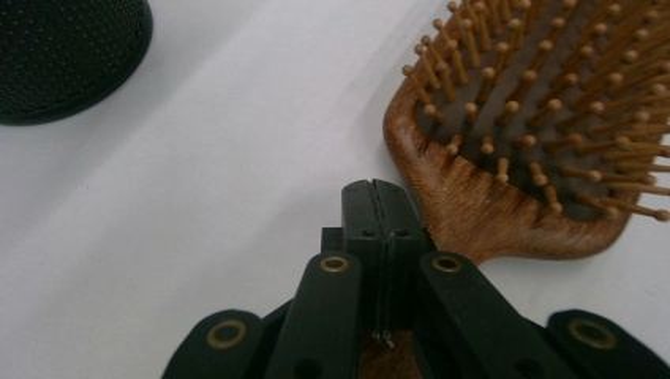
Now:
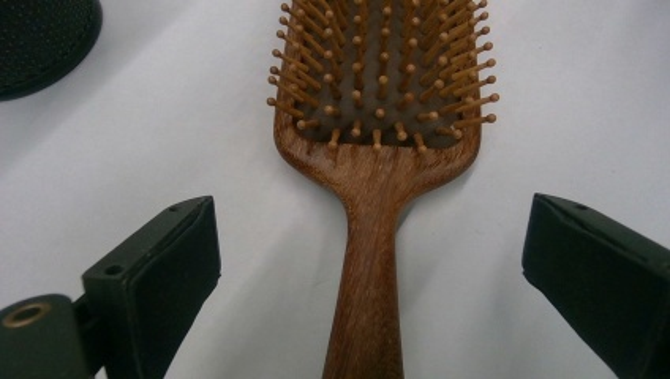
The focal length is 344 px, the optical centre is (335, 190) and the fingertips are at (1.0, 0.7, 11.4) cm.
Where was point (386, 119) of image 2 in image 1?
[524, 152]
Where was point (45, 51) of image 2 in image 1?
[93, 63]
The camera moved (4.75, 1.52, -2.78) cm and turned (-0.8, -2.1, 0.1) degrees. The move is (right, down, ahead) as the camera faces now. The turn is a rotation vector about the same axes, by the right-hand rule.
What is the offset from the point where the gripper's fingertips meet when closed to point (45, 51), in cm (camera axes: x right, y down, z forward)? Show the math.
Same point in image 1: (93, 63)
Lens distortion: small
Without the rotation = (93, 63) rotated by (0.8, 2.1, -0.1) degrees = (110, 61)
Shift in x = 110 − 45 = 65 px
Pixels from centre = 110 − 335 = -225 px
Depth = (focal length × move right − pixels from centre × move ahead) ÷ shift = (344 × 4.75 − (-225) × (-2.78)) ÷ 65 = (1634 − 625.5) ÷ 65 = 1008.5 ÷ 65 = 15.5 cm
Right of the camera = (x − centre x) × depth ÷ focal length = (45 − 335) × 15.5 ÷ 344 = -13.1 cm
Down from the camera = (y − centre y) × depth ÷ focal length = (51 − 190) × 15.5 ÷ 344 = -6.3 cm
Offset = (right, down, depth) − fingertips = (-13.1, -6.3, 15.5) − (1.0, 0.7, 11.4) = (-14.1, -7.0, 4.1) cm
Between the fingers? no
